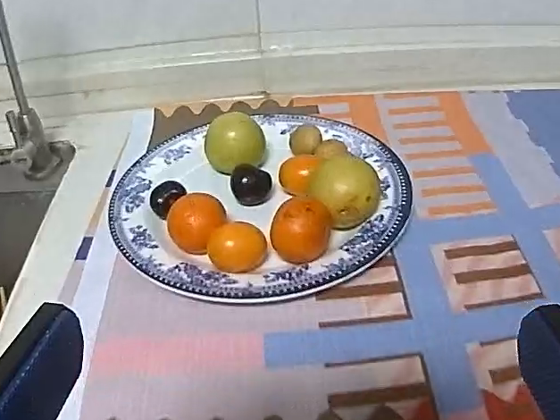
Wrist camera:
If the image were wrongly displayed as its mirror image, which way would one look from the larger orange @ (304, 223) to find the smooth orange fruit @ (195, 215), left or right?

right

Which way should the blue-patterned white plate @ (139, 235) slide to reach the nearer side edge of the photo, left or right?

left

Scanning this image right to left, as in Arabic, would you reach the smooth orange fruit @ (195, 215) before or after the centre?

after

